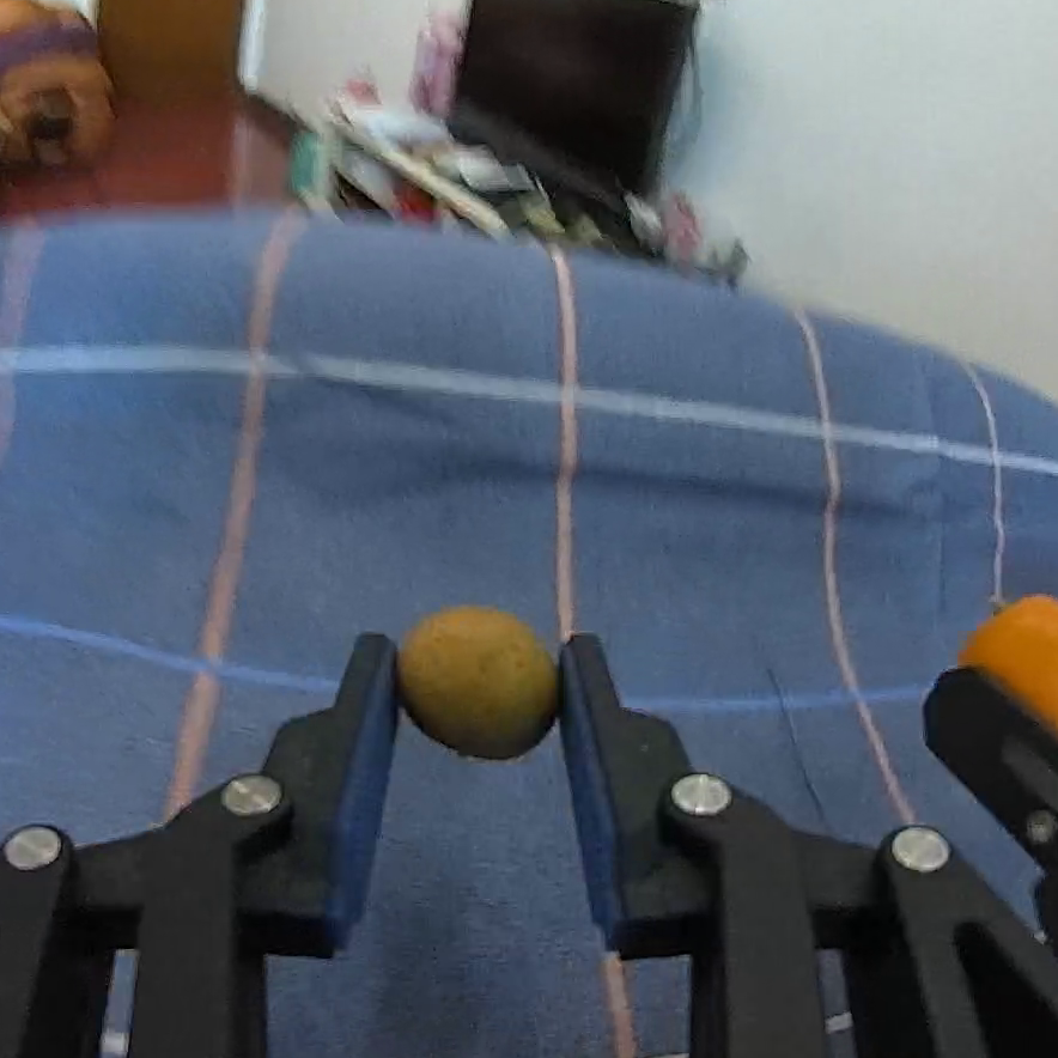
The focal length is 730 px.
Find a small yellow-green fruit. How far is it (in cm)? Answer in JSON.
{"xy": [474, 672], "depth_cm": 10.9}
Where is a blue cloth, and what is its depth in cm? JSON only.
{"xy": [242, 445], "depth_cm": 19.9}
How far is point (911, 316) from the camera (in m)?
1.095
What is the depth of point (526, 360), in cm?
21.0
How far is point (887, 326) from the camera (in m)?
1.139
